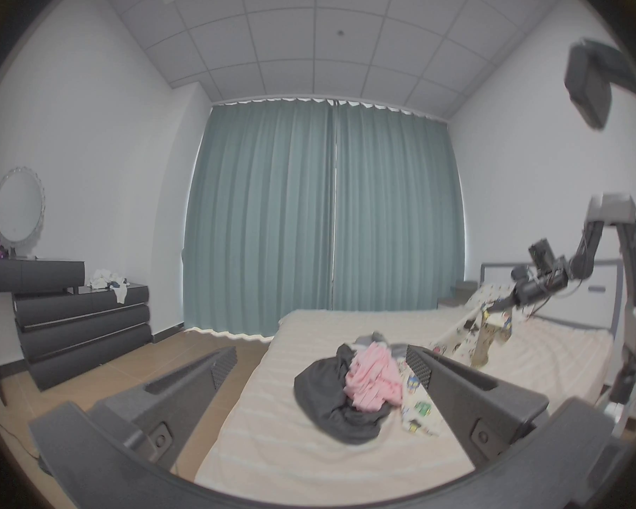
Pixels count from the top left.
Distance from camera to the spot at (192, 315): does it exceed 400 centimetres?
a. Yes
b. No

b. No

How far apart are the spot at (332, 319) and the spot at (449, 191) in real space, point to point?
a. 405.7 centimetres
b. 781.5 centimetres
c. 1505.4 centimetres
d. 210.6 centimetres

d. 210.6 centimetres

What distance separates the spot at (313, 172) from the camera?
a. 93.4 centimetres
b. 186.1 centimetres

b. 186.1 centimetres

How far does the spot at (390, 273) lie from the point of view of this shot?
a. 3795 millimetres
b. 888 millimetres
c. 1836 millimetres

c. 1836 millimetres

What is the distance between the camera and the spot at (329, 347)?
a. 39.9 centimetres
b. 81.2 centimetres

b. 81.2 centimetres

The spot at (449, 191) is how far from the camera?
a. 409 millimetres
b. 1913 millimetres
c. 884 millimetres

b. 1913 millimetres

